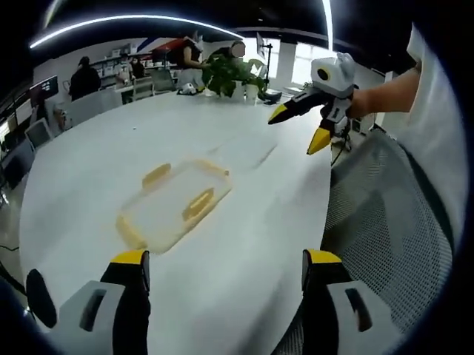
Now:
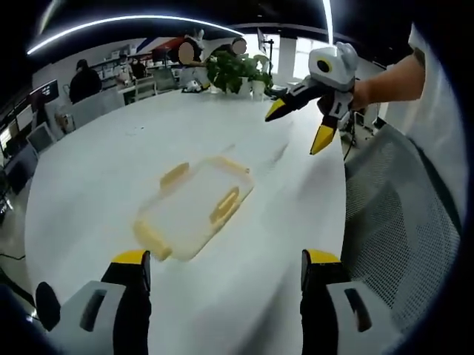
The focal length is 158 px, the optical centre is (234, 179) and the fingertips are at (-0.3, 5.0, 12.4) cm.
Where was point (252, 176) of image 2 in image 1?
[231, 178]
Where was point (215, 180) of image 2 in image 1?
[194, 180]
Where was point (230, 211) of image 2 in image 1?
[203, 211]
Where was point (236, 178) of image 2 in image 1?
[214, 180]
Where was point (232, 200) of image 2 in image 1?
[205, 201]
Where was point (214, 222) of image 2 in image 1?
[186, 220]
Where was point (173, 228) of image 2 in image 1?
[150, 224]
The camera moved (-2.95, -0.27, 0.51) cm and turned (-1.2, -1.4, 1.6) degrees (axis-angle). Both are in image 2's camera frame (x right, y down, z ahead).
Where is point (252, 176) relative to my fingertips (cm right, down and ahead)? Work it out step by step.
In image 1: (231, 178)
Lens distortion: small
Without the rotation = (231, 178) rotated by (1.2, 1.4, -1.6) degrees = (235, 175)
Shift in x = 235 − 252 = -17 px
Pixels from centre = 235 − 234 = 1 px
Depth = (focal length × move right − pixels from centre × move ahead) / shift = (158 × (-2.95) − 1 × 0.51) / (-17) = (-466.1 − 0.51) / (-17) = -466.61 / (-17) = 27.4 cm
Right of the camera = (x − centre x) × depth / focal length = (252 − 234) × 27.4 / 158 = 3.1 cm
Down from the camera = (y − centre y) × depth / focal length = (176 − 179) × 27.4 / 158 = -0.5 cm
From the fingertips = (right, down, depth) − fingertips = (3.1, -0.5, 27.4) − (-0.3, 5.0, 12.4) = (3.4, -5.5, 15.0) cm
Between the fingers? no
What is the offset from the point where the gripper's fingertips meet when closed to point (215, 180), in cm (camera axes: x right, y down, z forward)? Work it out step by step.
In image 1: (194, 180)
Lens distortion: small
Without the rotation = (194, 180) rotated by (1.2, 1.4, -1.6) degrees = (198, 178)
Shift in x = 198 − 215 = -17 px
Pixels from centre = 198 − 234 = -36 px
Depth = (focal length × move right − pixels from centre × move ahead) / shift = (158 × (-2.95) − (-36) × 0.51) / (-17) = (-466.1 − (-18.36)) / (-17) = -447.74 / (-17) = 26.3 cm
Right of the camera = (x − centre x) × depth / focal length = (215 − 234) × 26.3 / 158 = -3.2 cm
Down from the camera = (y − centre y) × depth / focal length = (180 − 179) × 26.3 / 158 = 0.2 cm
From the fingertips = (right, down, depth) − fingertips = (-3.2, 0.2, 26.3) − (-0.3, 5.0, 12.4) = (-2.9, -4.8, 13.9) cm
Between the fingers? no
